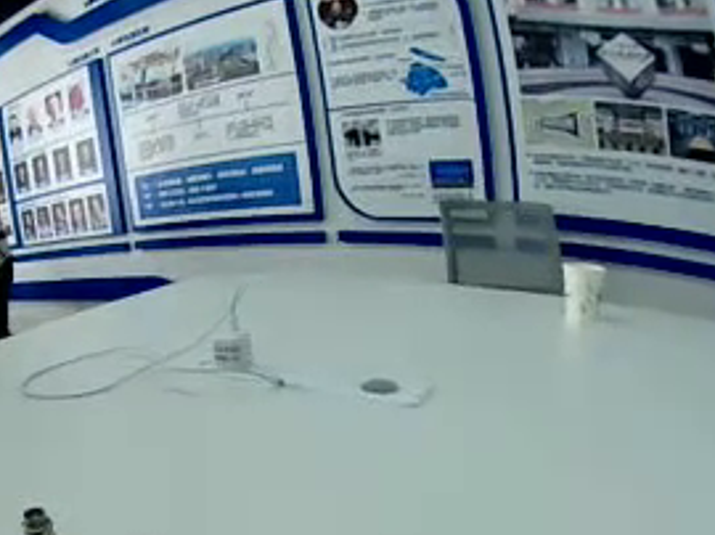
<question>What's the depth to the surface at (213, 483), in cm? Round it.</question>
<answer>I'd say 35 cm.</answer>
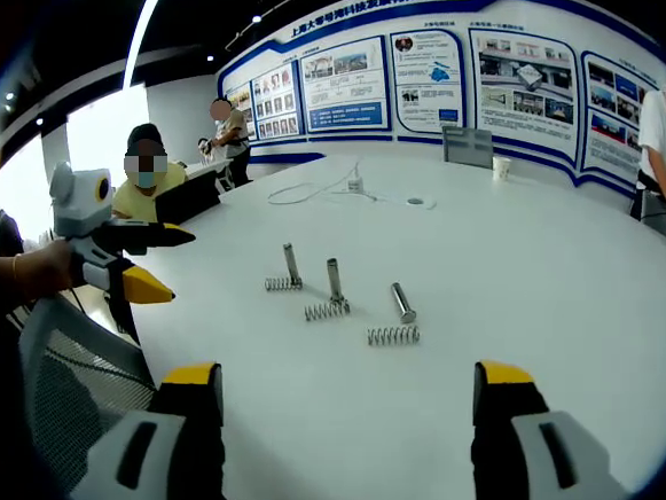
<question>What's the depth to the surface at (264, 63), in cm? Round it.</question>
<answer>I'd say 268 cm.</answer>
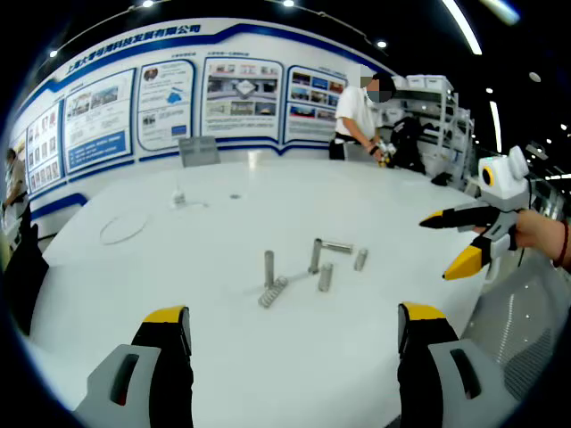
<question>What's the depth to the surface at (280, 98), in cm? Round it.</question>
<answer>I'd say 200 cm.</answer>
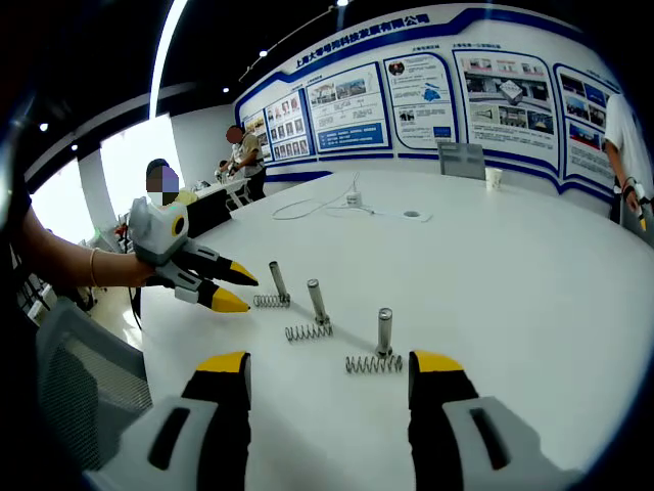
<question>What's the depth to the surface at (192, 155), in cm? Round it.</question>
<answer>I'd say 348 cm.</answer>
